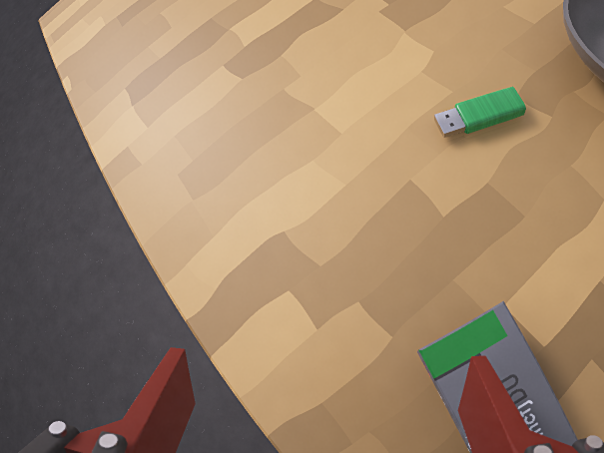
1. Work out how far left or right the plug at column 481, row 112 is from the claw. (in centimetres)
Right by 7 centimetres.
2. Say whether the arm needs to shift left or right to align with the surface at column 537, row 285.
Right.
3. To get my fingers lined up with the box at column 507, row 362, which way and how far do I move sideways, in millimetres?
Right by 65 millimetres.
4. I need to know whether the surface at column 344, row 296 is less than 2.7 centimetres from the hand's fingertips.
No.
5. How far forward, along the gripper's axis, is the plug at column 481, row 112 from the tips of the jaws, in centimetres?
10 centimetres.
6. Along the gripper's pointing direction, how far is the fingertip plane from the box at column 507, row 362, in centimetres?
1 centimetre.
